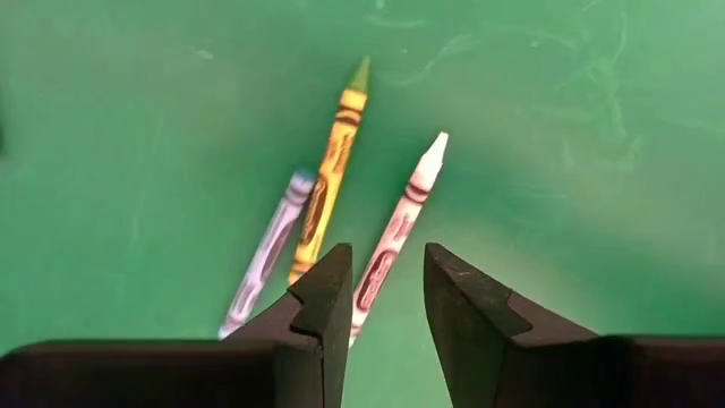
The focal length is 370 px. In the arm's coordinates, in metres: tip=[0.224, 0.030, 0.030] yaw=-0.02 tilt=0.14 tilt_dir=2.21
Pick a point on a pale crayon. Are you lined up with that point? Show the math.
Pale crayon: at (399, 243)
Where the gripper would land: (395, 228)
Gap right in the image ≈ 0.002 m
Gap up in the image ≈ -0.006 m
Image right, in the arm's axes = (cos(yaw), sin(yaw)) = (cos(-0.02), sin(-0.02)) = (1.000, -0.020)
Image up, in the arm's axes = (-sin(yaw), cos(yaw)) = (0.020, 1.000)
Move = gap right × image right + gap up × image up = 0.002 × (1.000, -0.020) + (-0.006) × (0.020, 1.000) = (0.002, -0.006) m
New position = tip + move = (0.224, 0.030) + (0.002, -0.006) = (0.226, 0.024) m
Distance to move = √(0.002² + (-0.006)²) = 0.006 m
Lined up (within 0.02 m)? 0.006 < 0.02, so yes
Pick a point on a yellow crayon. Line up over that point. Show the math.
Yellow crayon: at (331, 170)
Where the gripper would land: (395, 228)
Gap right in the image ≈ -0.023 m
Gap up in the image ≈ 0.022 m
Image right, in the arm's axes = (cos(yaw), sin(yaw)) = (cos(-0.02), sin(-0.02)) = (1.000, -0.020)
Image up, in the arm's axes = (-sin(yaw), cos(yaw)) = (0.020, 1.000)
Move = gap right × image right + gap up × image up = -0.023 × (1.000, -0.020) + 0.022 × (0.020, 1.000) = (-0.023, 0.022) m
New position = tip + move = (0.224, 0.030) + (-0.023, 0.022) = (0.201, 0.052) m
Distance to move = √((-0.023)² + 0.022²) = 0.032 m
Lined up before moving (within 0.02 m)? 0.032 ≥ 0.02, so no
